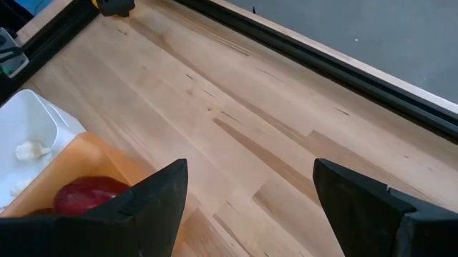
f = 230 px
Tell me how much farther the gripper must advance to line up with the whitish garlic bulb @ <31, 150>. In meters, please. Along where the gripper points, the separation between its tips and the whitish garlic bulb @ <31, 150> is 0.231 meters.
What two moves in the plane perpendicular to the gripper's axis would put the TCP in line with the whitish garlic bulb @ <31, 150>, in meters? To center the whitish garlic bulb @ <31, 150> on the tool axis, the gripper moves 0.332 meters to the left and 0.103 meters down.
